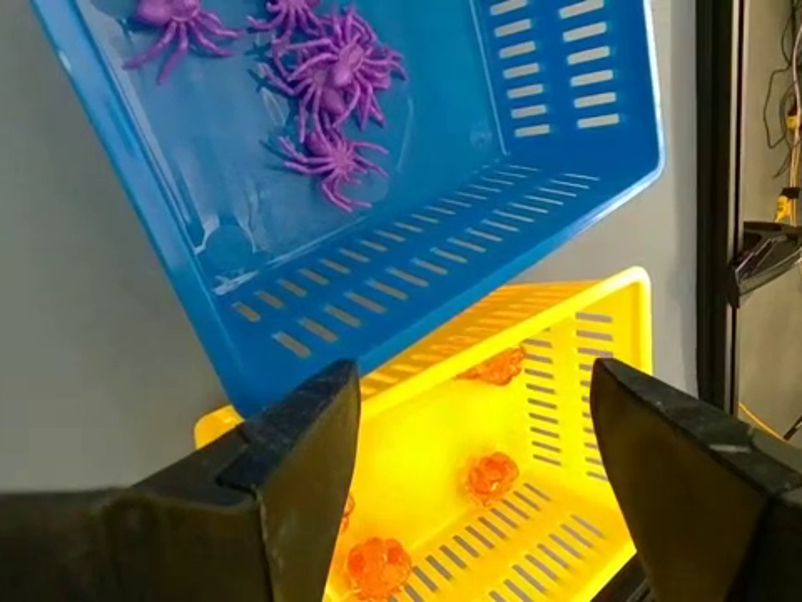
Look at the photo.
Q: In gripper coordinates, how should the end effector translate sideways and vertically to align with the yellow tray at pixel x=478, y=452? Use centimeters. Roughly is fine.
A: 1 right, then 8 down
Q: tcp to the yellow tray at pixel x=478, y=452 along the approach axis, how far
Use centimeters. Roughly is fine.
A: 9
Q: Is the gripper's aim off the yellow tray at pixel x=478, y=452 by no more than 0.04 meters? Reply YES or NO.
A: NO.
